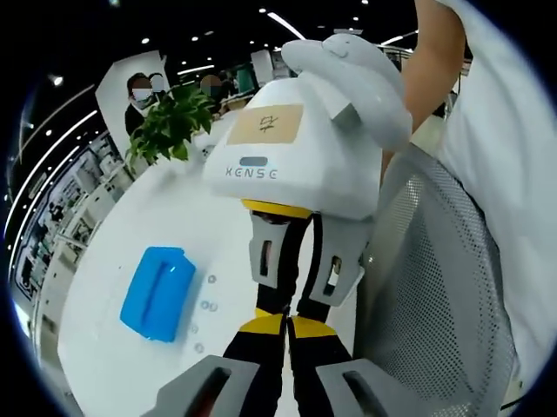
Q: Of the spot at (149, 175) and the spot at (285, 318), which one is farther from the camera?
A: the spot at (149, 175)
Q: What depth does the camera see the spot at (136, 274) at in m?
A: about 0.257 m
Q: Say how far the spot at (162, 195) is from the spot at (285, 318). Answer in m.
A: about 0.658 m
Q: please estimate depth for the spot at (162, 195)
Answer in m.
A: about 0.549 m
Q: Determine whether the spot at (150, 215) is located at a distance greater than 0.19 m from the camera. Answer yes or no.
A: yes
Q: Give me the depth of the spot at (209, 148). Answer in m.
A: about 0.626 m
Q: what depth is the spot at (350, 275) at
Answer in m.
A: about 0.103 m
